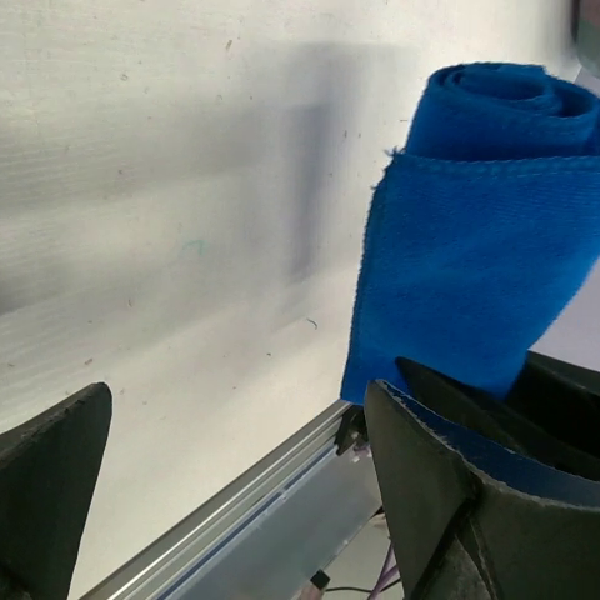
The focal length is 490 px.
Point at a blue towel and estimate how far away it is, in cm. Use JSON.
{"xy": [516, 178], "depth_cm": 14.4}
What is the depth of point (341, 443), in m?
0.533
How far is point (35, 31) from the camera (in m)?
0.125
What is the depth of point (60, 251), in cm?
16.4
